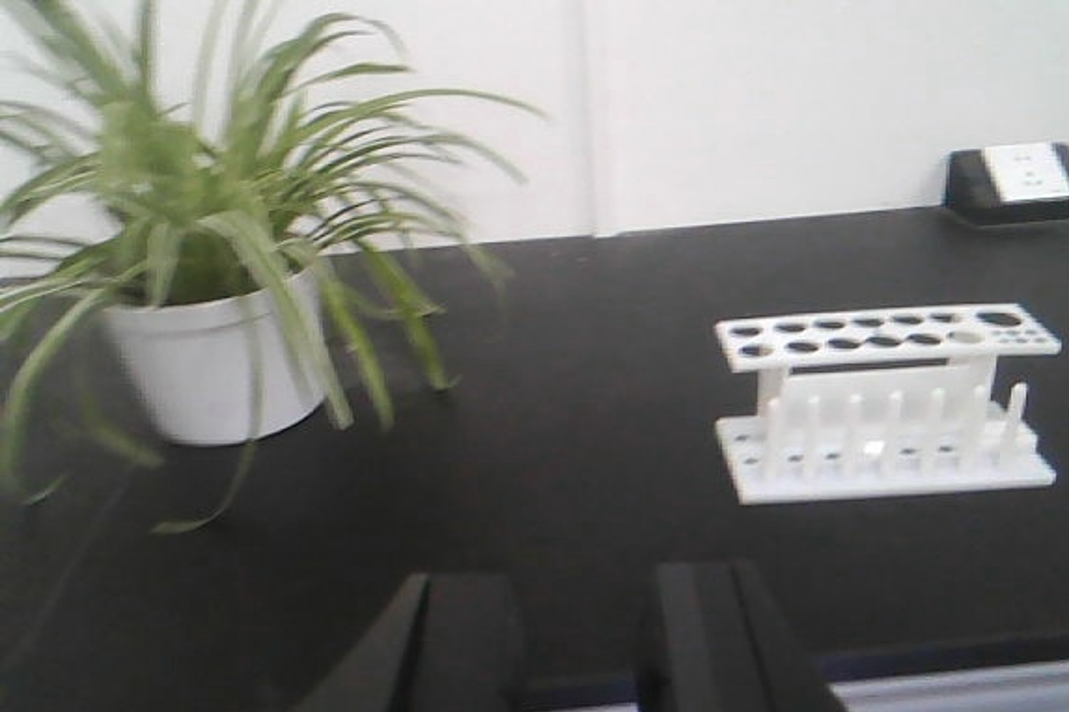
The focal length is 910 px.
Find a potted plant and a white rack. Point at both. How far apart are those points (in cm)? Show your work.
Potted plant: pixel (226, 213), depth ≈ 61.6 cm
White rack: pixel (877, 409), depth ≈ 64.6 cm
Offset across the image ≈ 46.5 cm
Depth offset = 64.6 − 61.6 = 3.0 cm
Total distance = √(offset across the image² + depth offset²) = √(46.5² + 3.0²) = 46.6 cm
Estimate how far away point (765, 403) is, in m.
0.663
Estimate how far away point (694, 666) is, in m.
0.096
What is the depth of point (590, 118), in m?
1.066
